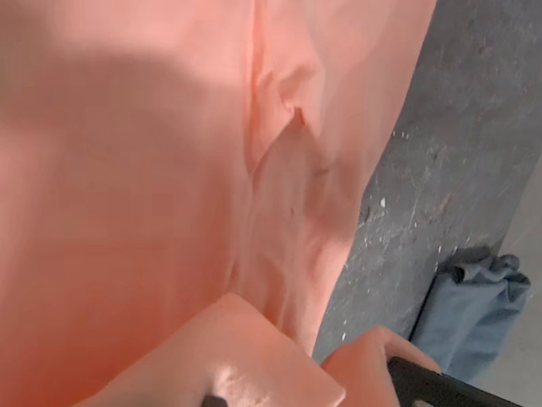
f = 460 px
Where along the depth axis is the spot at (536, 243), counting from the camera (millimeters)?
approximately 697 millimeters
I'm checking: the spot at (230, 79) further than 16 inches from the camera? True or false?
false
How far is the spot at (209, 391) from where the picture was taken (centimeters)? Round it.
approximately 10 centimeters
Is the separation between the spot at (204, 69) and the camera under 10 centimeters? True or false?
false
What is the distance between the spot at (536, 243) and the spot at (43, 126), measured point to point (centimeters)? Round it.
approximately 71 centimeters
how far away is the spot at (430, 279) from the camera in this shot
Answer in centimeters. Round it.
approximately 48 centimeters
